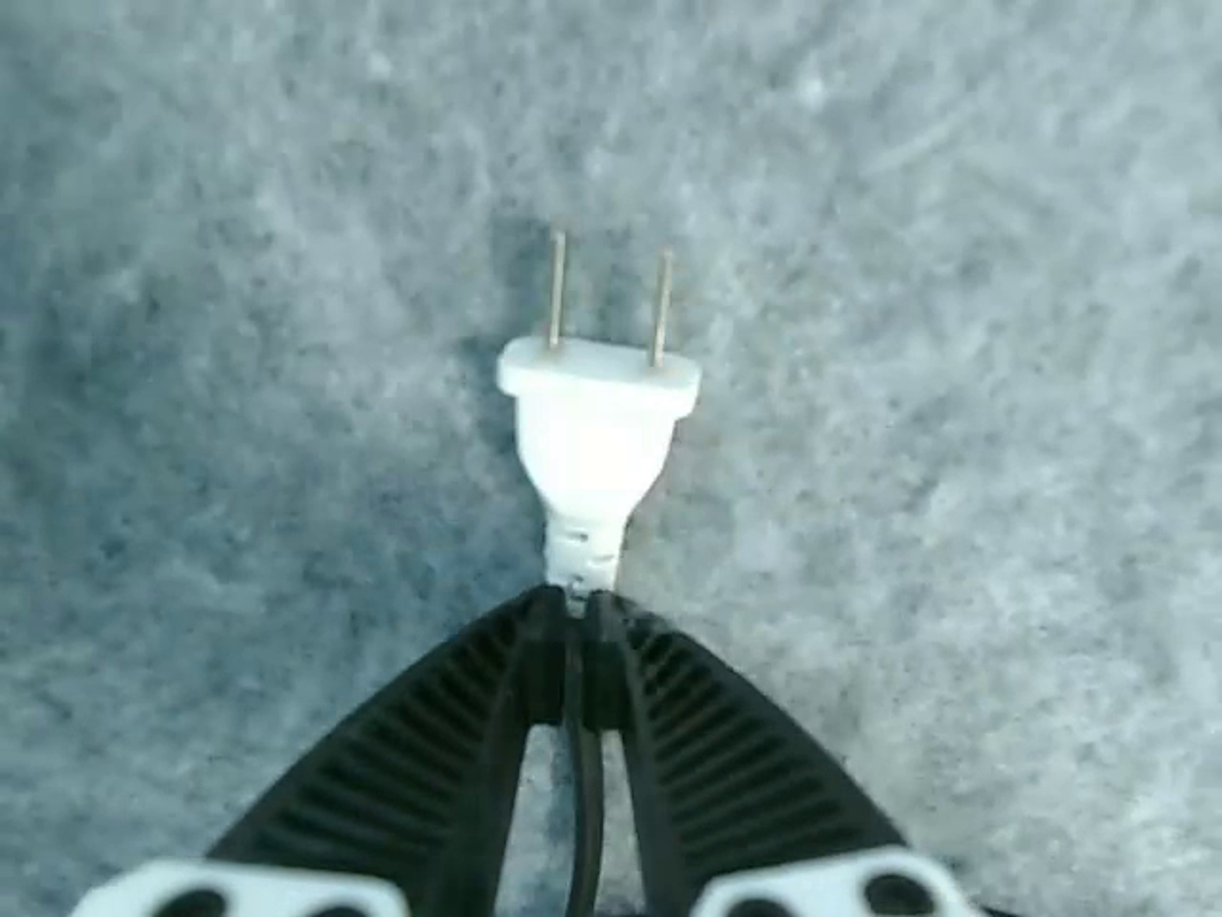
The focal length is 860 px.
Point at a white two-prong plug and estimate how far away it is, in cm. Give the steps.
Location: (594, 430)
Endpoints: (498, 377), (667, 452)
Apparent span = sqrt((667 - 498)**2 + (452 - 377)**2) = 185 px
Physical span ~ 2.3 cm
Distance from the camera = focal length * physical span / apparent span = 860 * 2.3 / 185 = 10.7 cm
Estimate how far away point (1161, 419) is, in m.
0.109
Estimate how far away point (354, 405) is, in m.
0.117
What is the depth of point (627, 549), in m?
0.121
